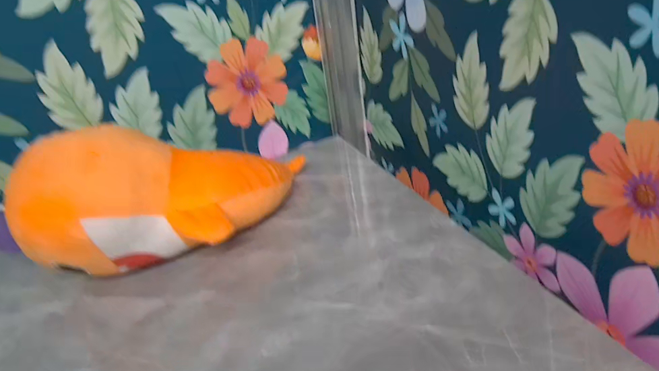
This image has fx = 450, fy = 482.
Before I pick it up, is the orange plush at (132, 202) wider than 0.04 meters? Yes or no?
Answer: Yes.
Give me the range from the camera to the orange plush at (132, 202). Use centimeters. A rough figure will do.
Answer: 31 centimeters.
